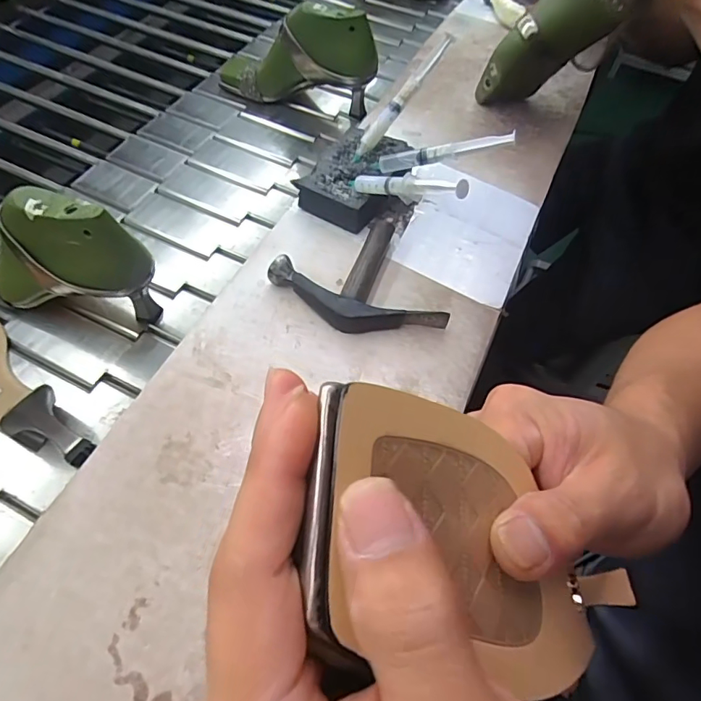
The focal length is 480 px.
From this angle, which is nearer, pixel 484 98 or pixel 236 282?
pixel 236 282

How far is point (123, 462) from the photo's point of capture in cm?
37.0

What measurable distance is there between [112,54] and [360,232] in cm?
60.5

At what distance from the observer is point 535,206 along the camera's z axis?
562 millimetres

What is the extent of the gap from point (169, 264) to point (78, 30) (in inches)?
23.30

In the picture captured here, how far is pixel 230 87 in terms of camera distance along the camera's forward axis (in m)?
0.73

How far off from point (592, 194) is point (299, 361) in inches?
29.72

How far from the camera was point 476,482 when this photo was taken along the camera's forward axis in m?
0.16

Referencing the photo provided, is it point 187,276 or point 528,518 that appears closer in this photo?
point 528,518

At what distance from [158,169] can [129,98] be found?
0.19 metres

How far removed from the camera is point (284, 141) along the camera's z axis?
696 millimetres

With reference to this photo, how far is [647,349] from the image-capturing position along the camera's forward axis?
0.33 metres

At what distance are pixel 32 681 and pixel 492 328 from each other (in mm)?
434

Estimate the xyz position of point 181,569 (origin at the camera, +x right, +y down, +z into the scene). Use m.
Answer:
(-0.116, 0.151, 0.333)

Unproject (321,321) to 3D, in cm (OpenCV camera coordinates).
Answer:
(-2.7, -2.7, 45.1)

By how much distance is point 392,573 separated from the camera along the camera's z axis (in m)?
0.10

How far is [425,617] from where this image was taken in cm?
9.8

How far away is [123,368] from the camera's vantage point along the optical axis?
1.563 ft

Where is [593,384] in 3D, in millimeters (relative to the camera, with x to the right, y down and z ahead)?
(575, 81, 1146)

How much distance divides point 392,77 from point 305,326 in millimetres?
565

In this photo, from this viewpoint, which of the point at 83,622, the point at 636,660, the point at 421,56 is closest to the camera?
the point at 636,660

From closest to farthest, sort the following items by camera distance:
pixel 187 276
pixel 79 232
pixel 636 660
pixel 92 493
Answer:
pixel 636 660, pixel 92 493, pixel 79 232, pixel 187 276

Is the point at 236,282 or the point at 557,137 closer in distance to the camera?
the point at 236,282
